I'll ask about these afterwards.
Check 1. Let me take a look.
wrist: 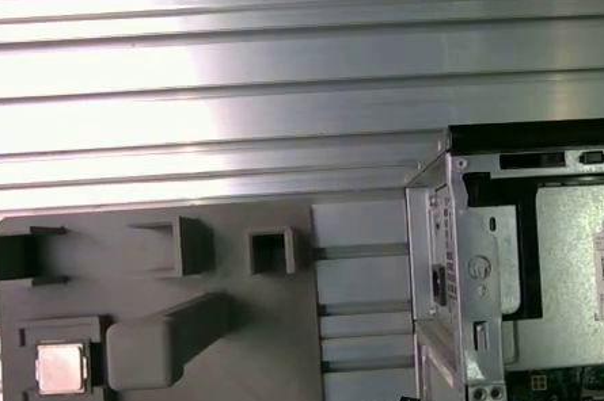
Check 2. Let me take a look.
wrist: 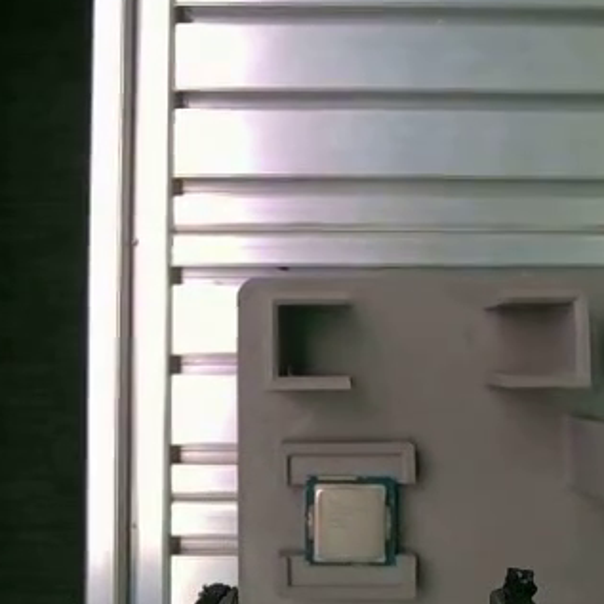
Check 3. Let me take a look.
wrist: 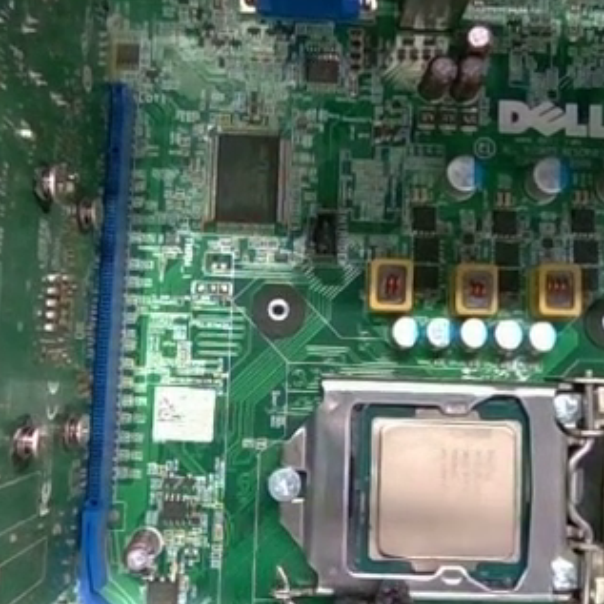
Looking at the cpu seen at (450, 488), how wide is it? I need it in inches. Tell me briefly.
Just about 1.2 inches.
